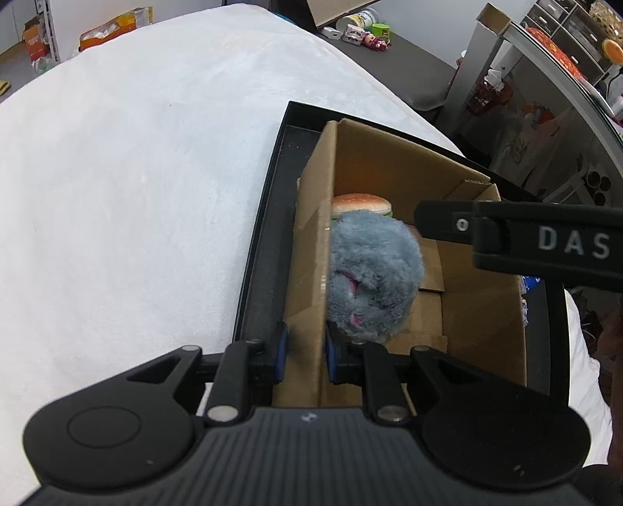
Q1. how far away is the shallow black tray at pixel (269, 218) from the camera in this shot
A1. approximately 25.1 cm

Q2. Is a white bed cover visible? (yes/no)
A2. yes

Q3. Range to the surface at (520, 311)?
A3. approximately 16.3 cm

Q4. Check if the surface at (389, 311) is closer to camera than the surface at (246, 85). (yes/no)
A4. yes

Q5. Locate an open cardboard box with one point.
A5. (389, 163)

